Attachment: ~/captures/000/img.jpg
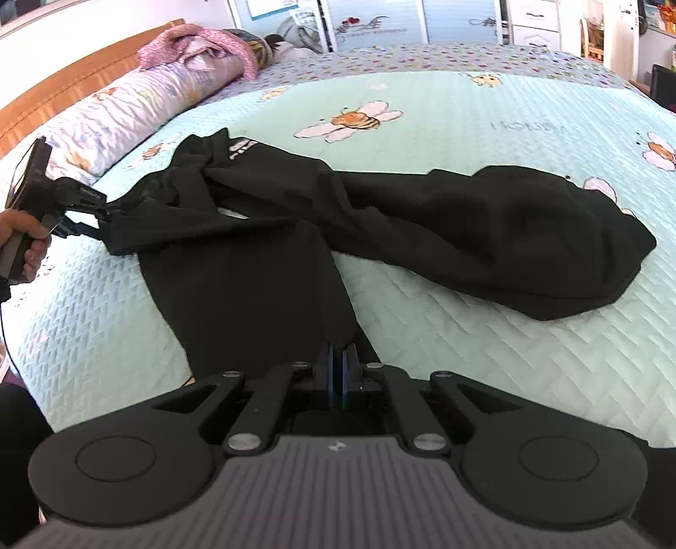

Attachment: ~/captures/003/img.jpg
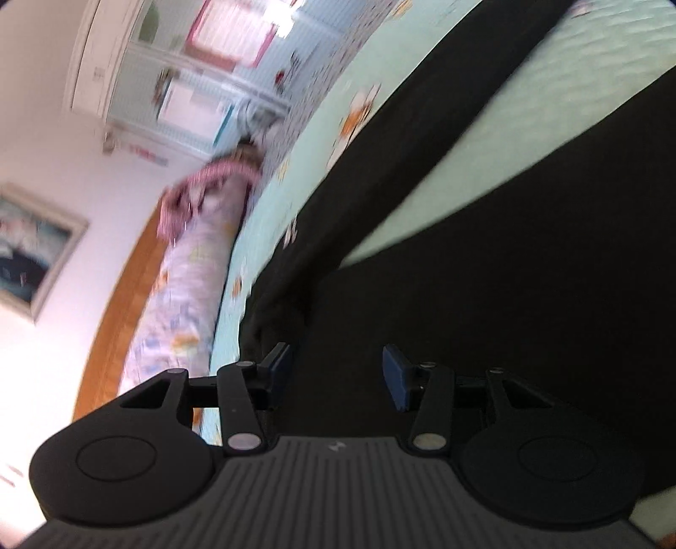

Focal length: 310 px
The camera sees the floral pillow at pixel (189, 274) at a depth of 998 mm.
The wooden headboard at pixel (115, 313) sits 1220 mm from the camera.
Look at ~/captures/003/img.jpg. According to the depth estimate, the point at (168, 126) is 2212 mm from the camera.
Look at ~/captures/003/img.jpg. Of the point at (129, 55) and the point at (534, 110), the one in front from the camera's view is the point at (534, 110).
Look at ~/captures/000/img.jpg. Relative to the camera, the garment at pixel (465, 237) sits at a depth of 186 mm.
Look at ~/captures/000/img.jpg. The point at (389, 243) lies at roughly 209 mm from the camera.
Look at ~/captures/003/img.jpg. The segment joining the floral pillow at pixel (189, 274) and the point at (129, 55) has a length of 2216 mm.
